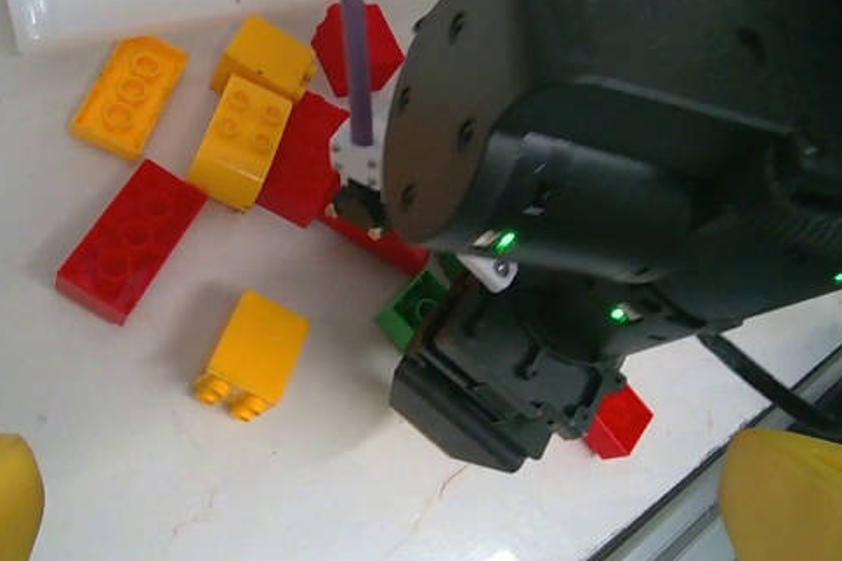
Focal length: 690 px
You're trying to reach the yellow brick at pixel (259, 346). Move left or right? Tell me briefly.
left
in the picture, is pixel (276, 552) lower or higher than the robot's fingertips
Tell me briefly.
Pixel (276, 552) is lower in the picture.
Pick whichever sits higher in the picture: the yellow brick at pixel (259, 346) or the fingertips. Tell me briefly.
The yellow brick at pixel (259, 346) is higher in the picture.
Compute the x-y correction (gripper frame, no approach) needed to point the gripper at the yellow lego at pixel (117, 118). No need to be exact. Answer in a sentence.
The in-plane displacement from the gripper axis to the yellow lego at pixel (117, 118) amounts to 12 cm to the left and 2 cm down.
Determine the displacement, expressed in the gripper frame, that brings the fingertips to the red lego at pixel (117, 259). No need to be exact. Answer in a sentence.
Measured from the fingertips in the end effector's frame, the red lego at pixel (117, 259) lies 10 cm to the left, 6 cm down and 17 cm forward.
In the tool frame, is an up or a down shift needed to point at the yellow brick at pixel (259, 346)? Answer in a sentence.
In the end effector's frame, pointing straight at the yellow brick at pixel (259, 346) requires the gripper to move down.
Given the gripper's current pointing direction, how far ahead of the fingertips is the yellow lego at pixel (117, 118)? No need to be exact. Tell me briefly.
Looks like 23 cm.
